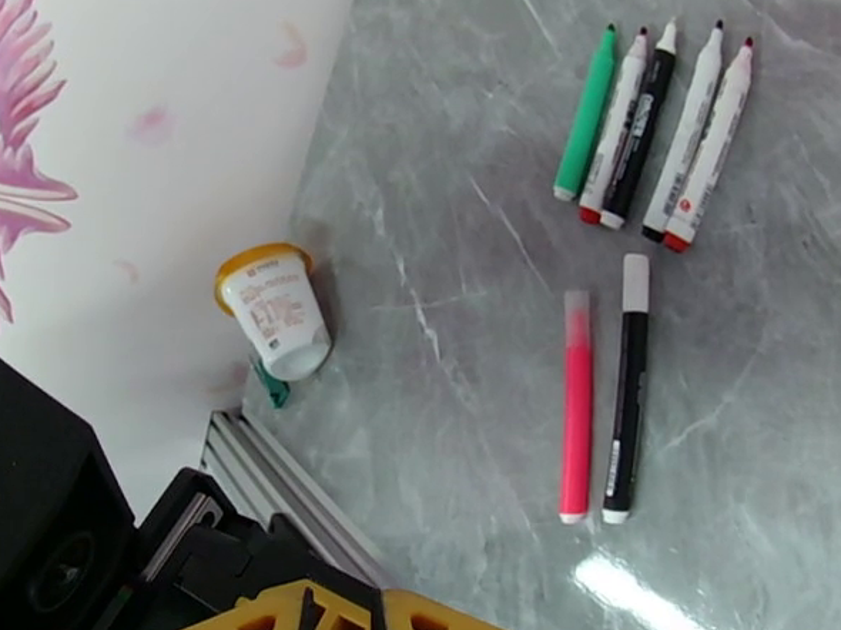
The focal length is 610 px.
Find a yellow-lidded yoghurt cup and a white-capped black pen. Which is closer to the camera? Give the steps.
Yellow-lidded yoghurt cup: at (274, 311), depth ~ 53.5 cm
White-capped black pen: at (626, 388), depth ~ 28.9 cm
Comparison: 28.9 < 53.5
Closer: white-capped black pen
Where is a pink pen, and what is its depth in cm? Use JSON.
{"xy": [576, 402], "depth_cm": 31.6}
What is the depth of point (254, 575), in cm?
14.2
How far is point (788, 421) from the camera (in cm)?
21.8
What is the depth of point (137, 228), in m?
0.650
